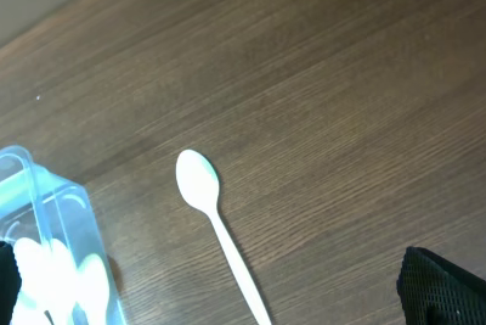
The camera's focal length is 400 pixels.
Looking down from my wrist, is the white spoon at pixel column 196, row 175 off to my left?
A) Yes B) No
A
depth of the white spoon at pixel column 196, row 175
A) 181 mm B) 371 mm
B
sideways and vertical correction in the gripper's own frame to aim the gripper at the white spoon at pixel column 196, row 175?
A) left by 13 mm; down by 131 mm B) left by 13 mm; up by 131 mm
A
